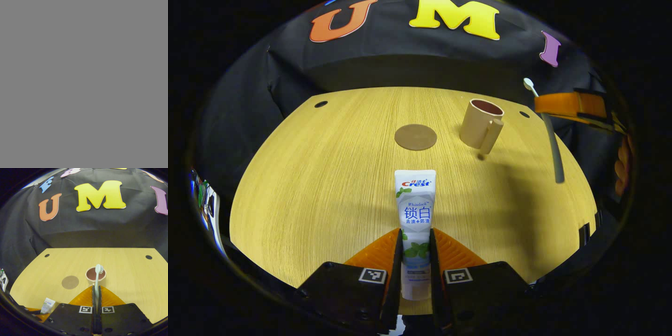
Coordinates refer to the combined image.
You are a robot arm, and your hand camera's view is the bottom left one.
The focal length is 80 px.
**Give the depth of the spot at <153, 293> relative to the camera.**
0.16 m

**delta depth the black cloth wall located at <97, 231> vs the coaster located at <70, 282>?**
0.17 m

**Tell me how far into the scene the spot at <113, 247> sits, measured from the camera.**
0.55 m

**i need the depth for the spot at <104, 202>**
0.39 m

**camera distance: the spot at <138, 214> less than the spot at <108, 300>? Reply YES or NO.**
NO

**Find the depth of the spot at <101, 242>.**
0.56 m

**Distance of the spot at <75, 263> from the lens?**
0.47 m

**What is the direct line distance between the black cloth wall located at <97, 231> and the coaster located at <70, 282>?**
0.41 m

